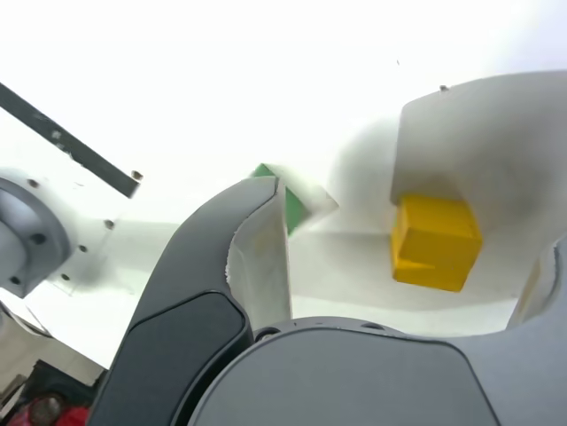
Operator: How far away from the viewer does the green cube at (293, 205) sit in inches? Roughly is fine.
Robot: Around 9 inches
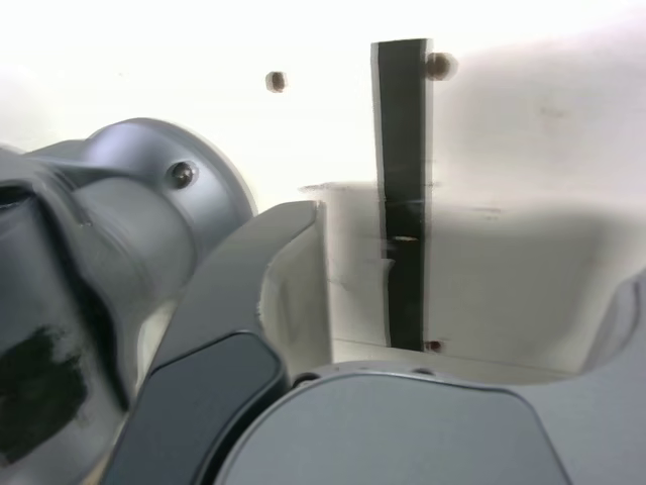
Operator: How far away from the viewer does the strip at (402, 193) sit in inches? Roughly is fine.
Robot: Around 7 inches
